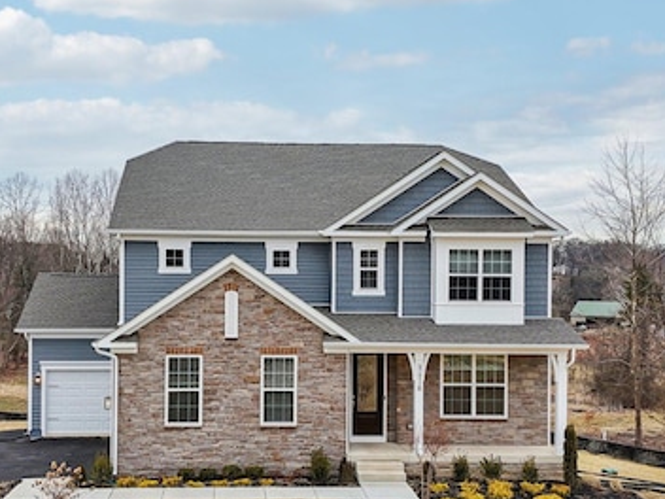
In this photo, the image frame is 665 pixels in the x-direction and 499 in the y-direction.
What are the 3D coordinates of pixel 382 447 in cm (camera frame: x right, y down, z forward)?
(126, 502, 2019)

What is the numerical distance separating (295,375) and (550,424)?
735cm

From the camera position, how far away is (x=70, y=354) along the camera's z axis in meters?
23.2

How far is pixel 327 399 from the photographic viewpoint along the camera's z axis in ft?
60.6

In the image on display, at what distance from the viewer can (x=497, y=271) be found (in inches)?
827

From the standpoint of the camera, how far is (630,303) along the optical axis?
30.0 metres

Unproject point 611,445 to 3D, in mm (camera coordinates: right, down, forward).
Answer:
(8711, 6167, 25526)

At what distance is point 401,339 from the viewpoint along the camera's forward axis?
64.1 feet

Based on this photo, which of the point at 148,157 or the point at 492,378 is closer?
the point at 492,378

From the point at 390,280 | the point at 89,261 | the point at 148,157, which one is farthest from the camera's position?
the point at 89,261

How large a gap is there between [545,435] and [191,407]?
909 cm

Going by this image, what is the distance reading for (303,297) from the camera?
22.1 m

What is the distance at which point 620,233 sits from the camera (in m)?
31.1

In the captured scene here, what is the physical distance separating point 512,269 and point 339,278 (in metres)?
4.51

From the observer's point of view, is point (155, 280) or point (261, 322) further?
point (155, 280)

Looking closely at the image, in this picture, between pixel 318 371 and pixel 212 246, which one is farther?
pixel 212 246

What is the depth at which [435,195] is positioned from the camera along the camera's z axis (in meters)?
22.2

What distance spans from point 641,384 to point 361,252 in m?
15.4

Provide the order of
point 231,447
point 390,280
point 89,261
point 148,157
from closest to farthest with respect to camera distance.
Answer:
point 231,447 < point 390,280 < point 148,157 < point 89,261

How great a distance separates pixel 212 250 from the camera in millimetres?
22037

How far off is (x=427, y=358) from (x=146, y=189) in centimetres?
970

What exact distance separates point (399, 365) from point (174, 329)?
615 cm

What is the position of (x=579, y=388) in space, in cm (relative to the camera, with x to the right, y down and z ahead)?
(1274, 726, 4228)
